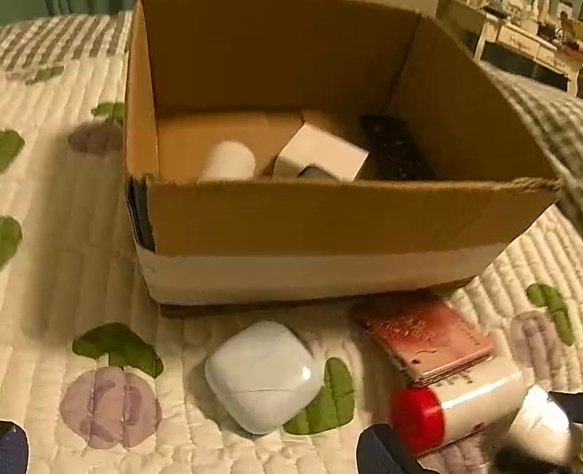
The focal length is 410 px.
A straight line from the pale blue case at pixel (263, 376) to the small white carton at pixel (322, 158) would be 15.1 centimetres long.
A straight line from the cardboard box at pixel (325, 230) to pixel (506, 146) would be 15.2 centimetres long.
A straight line from the dark remote at pixel (394, 148) to the white cylinder at pixel (228, 161) would be 14.1 centimetres long.
A straight line from pixel (459, 145) to pixel (186, 227) would be 21.8 centimetres long.
A straight line from pixel (204, 230) to pixel (427, 376) would be 13.1 centimetres long.
A straight line from pixel (358, 194) to pixel (247, 182) would be 4.2 centimetres long.
Measured from the camera, pixel (427, 376) is 18.9 centimetres away.
